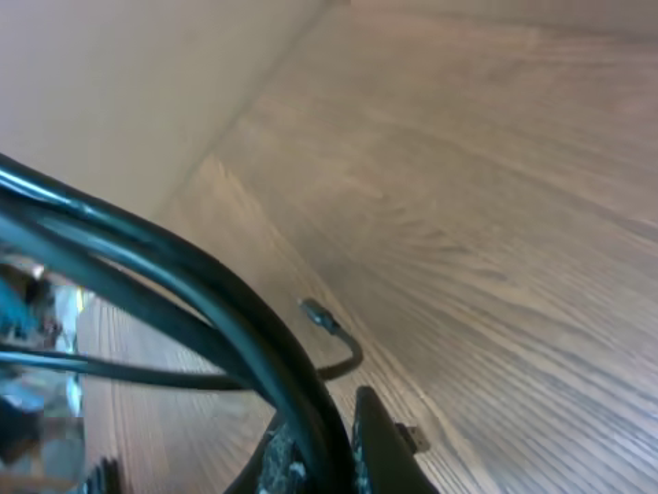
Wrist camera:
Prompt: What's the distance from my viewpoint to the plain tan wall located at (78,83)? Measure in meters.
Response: 0.737 meters.

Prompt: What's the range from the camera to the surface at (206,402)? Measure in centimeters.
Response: 53.8 centimeters.

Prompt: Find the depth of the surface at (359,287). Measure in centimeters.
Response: 47.3 centimeters.

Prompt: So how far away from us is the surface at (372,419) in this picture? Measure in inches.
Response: 3.0 inches.

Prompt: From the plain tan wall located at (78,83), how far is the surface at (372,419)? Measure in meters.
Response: 0.835 meters.

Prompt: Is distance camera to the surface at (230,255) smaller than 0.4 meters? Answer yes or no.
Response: No.

